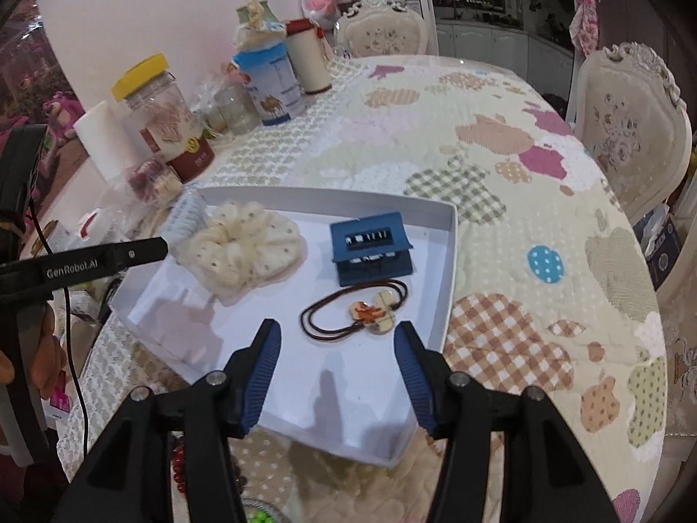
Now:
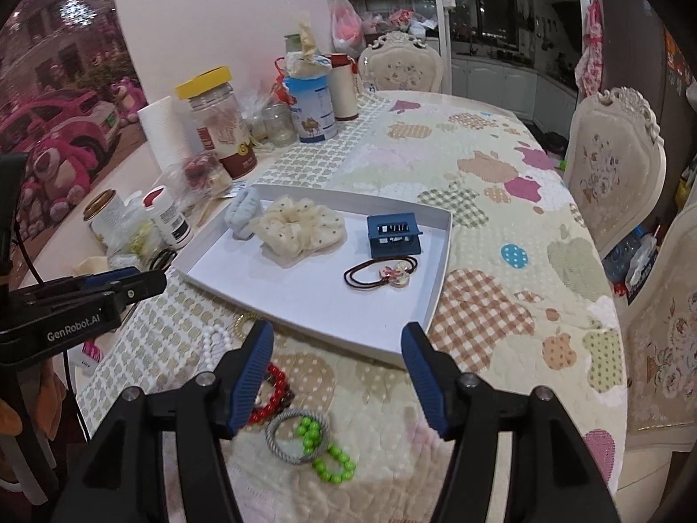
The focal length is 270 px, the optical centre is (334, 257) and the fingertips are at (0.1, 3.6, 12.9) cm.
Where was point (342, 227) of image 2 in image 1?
[299, 240]
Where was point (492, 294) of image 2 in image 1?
[517, 332]
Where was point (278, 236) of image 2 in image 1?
[211, 266]
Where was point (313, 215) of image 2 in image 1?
[259, 226]
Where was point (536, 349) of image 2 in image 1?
[573, 409]
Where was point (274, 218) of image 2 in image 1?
[208, 238]
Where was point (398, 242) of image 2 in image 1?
[377, 260]
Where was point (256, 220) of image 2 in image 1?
[186, 245]
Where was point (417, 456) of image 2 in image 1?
out of view
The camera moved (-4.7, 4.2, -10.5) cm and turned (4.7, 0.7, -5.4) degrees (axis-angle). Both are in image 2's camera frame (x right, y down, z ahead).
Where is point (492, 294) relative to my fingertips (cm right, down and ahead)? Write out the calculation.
Match in image 1: (517, 332)
Lens distortion: too large to triangulate
Depth ~ 26.7 cm
Right of the camera ~ 18.0 cm
Down from the camera ~ 4.2 cm
Offset = (right, down, depth) - fingertips = (18.0, 4.2, 26.7) - (0.1, 3.6, 12.9) = (17.9, 0.6, 13.8) cm
Between the fingers? no
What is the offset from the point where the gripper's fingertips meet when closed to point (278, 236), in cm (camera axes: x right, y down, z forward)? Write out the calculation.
Match in image 1: (211, 266)
Lens distortion: too large to triangulate
Depth ~ 33.2 cm
Right of the camera = (x - centre x) * depth / focal length = (278 - 334) * 33.2 / 270 = -6.9 cm
Down from the camera = (y - centre y) * depth / focal length = (236 - 257) * 33.2 / 270 = -2.6 cm
Offset = (right, down, depth) - fingertips = (-6.9, -2.6, 33.2) - (0.1, 3.6, 12.9) = (-7.0, -6.2, 20.3) cm
Between the fingers? no
